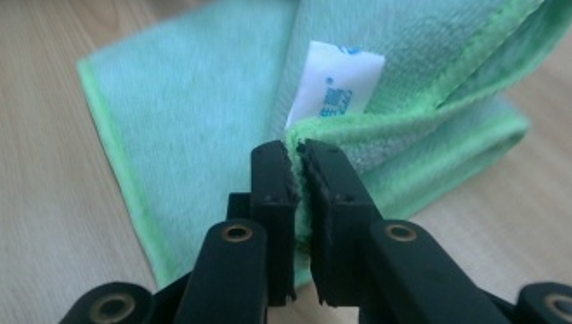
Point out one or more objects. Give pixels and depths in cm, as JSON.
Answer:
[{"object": "cloth", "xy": [191, 108], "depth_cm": 14.9}, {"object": "white care label", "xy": [331, 85], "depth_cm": 10.7}]

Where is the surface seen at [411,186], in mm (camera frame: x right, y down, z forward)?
(34, 7, 106)

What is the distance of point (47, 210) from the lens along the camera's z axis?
0.14 m

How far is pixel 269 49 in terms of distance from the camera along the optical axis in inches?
6.18

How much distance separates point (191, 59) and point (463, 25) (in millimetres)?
107

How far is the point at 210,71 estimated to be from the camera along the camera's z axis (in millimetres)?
156

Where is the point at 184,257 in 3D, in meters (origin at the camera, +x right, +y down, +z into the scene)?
(-0.029, 0.028, 0.108)

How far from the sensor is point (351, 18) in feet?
0.36

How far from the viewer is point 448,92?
4.19 inches

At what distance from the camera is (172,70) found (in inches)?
6.26

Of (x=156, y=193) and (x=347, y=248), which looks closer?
(x=347, y=248)

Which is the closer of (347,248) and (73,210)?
(347,248)

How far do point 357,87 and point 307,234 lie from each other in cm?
4.4

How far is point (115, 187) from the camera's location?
0.14 m

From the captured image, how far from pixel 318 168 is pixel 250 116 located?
0.06 meters

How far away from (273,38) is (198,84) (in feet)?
0.12

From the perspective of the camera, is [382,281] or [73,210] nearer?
[382,281]

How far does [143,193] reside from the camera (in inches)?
5.39
